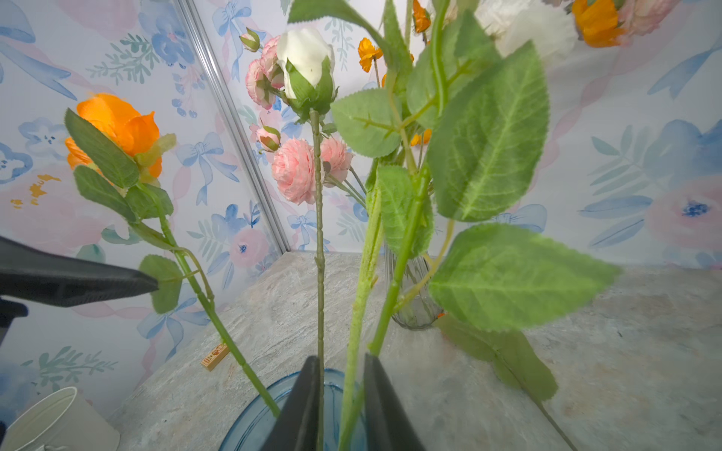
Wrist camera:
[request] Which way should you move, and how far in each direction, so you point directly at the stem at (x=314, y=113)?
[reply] Left 2.7 cm and up 7.2 cm.
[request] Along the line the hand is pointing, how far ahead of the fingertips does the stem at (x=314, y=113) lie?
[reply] 15.9 cm.
